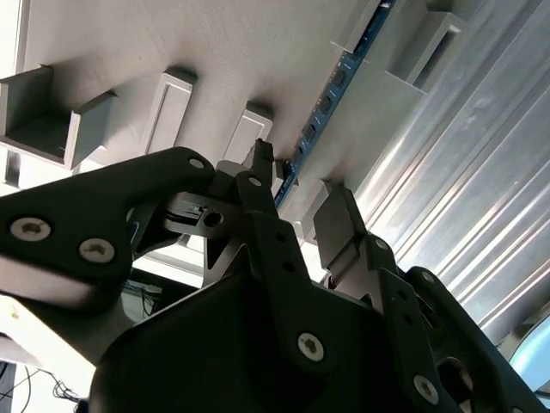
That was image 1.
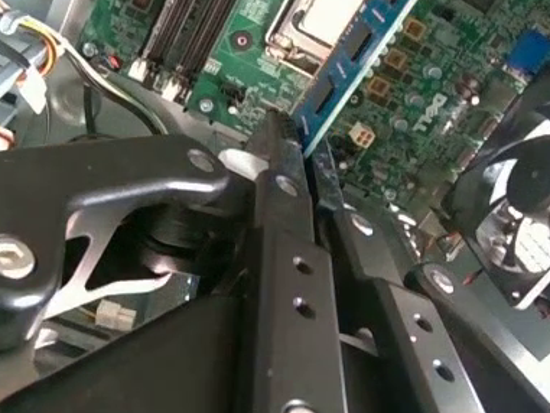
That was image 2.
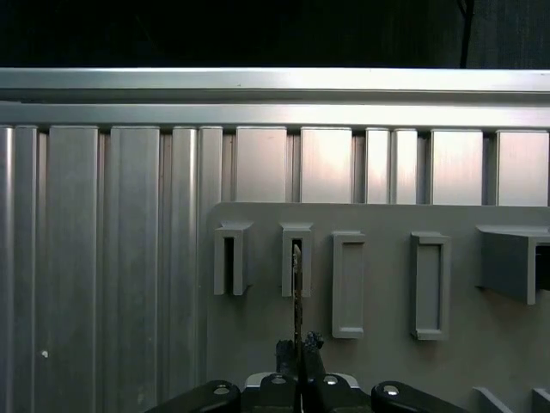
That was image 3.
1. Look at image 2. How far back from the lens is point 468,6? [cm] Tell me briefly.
Estimated at 32.1 cm.
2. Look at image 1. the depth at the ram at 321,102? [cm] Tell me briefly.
19.2 cm, roughly.
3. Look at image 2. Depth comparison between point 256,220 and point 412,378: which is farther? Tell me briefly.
Point 256,220, by depth.
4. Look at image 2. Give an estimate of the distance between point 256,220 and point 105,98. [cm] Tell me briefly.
About 25.5 cm apart.
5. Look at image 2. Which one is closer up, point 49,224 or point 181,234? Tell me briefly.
Should be point 49,224.
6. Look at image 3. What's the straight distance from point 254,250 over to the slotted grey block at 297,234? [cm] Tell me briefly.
Just about 3.4 cm.
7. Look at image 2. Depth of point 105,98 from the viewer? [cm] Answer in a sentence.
I'd say 33.7 cm.
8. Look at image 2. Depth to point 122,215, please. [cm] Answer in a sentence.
It's about 10.0 cm away.
